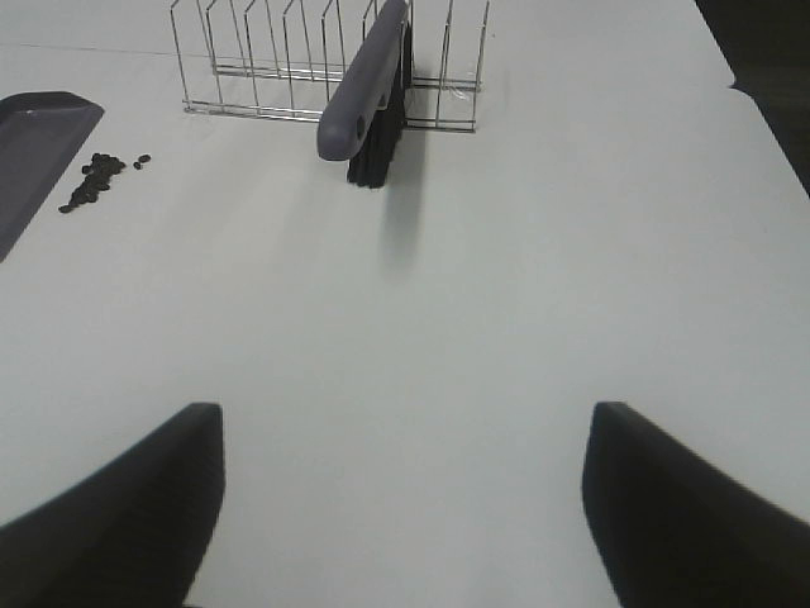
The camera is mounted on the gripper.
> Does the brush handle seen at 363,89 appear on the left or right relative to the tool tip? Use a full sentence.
With respect to the fingers, the brush handle seen at 363,89 is located on the left.
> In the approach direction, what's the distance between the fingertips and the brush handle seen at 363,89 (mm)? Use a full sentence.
Along the tool axis, the brush handle seen at 363,89 sits beyond the tool tip by 363 millimeters.
